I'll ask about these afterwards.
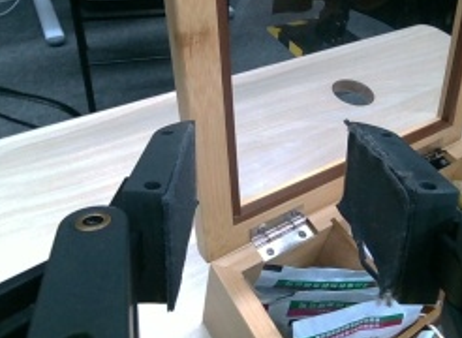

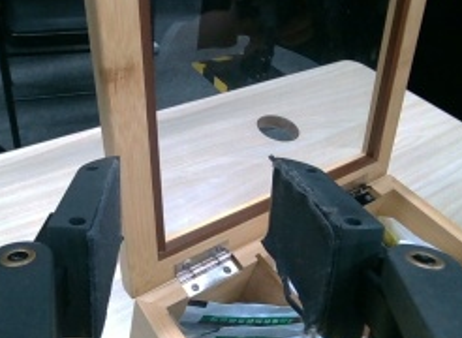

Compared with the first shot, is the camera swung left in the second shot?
no

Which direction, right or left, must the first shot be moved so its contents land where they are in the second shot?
left

